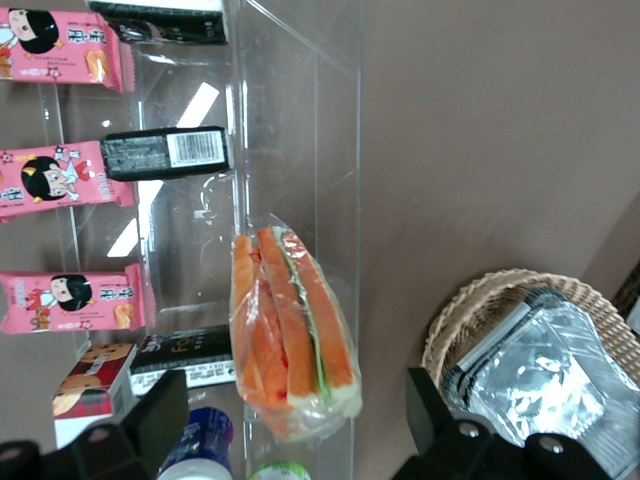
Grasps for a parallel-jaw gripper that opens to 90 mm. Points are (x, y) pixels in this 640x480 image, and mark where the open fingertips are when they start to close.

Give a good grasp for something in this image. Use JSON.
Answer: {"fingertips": [[170, 113], [185, 193]]}

